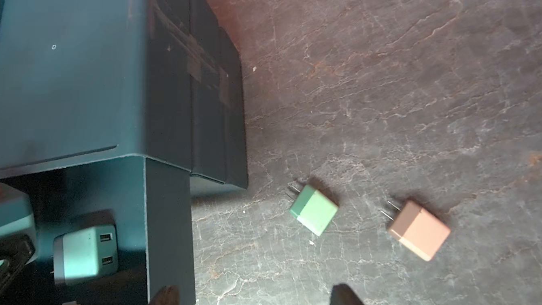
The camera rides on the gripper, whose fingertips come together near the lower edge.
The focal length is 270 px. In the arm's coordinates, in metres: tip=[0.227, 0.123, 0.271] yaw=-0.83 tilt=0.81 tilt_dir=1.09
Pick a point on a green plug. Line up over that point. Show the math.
Green plug: pixel (313, 208)
Spot straight below the gripper: (323, 253)
Gap right in the image ≈ -0.007 m
Gap up in the image ≈ 0.049 m
Image right, in the arm's axes = (cos(yaw), sin(yaw)) = (cos(-0.83), sin(-0.83)) = (0.675, -0.738)
Image up, in the arm's axes = (-sin(yaw), cos(yaw)) = (0.738, 0.675)
Move = gap right × image right + gap up × image up = -0.007 × (0.675, -0.738) + 0.049 × (0.738, 0.675) = (0.031, 0.038) m
New position = tip + move = (0.227, 0.123) + (0.031, 0.038) = (0.258, 0.161) m
Length of the move = √(0.031² + 0.038²) = 0.049 m
Already lined up (within 0.02 m)? 0.049 ≥ 0.02, so no
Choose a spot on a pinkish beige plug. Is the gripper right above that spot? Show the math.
Pinkish beige plug: pixel (415, 228)
Spot straight below the gripper: (323, 253)
Gap right in the image ≈ 0.097 m
Gap up in the image ≈ 0.028 m
Image right, in the arm's axes = (cos(yaw), sin(yaw)) = (cos(-0.83), sin(-0.83)) = (0.675, -0.738)
Image up, in the arm's axes = (-sin(yaw), cos(yaw)) = (0.738, 0.675)
Move = gap right × image right + gap up × image up = 0.097 × (0.675, -0.738) + 0.028 × (0.738, 0.675) = (0.086, -0.053) m
New position = tip + move = (0.227, 0.123) + (0.086, -0.053) = (0.313, 0.070) m
Length of the move = √(0.086² + (-0.053)²) = 0.101 m
Lined up (within 0.02 m)? 0.101 ≥ 0.02, so no
